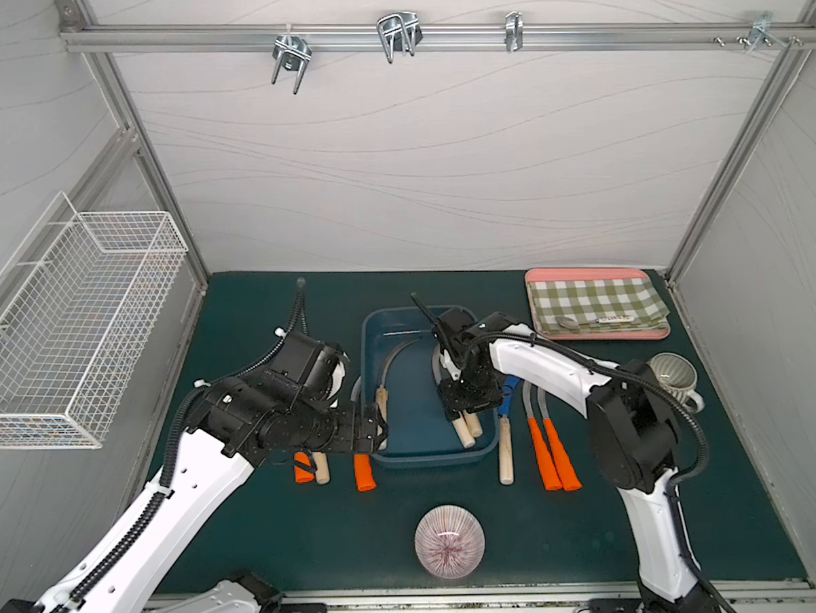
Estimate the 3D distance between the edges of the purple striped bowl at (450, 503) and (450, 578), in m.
0.11
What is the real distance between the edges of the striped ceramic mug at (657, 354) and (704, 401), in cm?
12.3
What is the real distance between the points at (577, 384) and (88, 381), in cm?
57.6
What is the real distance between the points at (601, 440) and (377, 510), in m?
0.48
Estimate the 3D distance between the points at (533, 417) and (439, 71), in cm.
67.3
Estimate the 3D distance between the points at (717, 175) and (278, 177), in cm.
93.3
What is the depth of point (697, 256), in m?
1.20
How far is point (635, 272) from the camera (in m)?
1.24
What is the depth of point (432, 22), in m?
0.83
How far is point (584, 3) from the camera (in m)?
0.81
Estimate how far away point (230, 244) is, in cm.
119.6
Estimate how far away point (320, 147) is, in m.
0.99
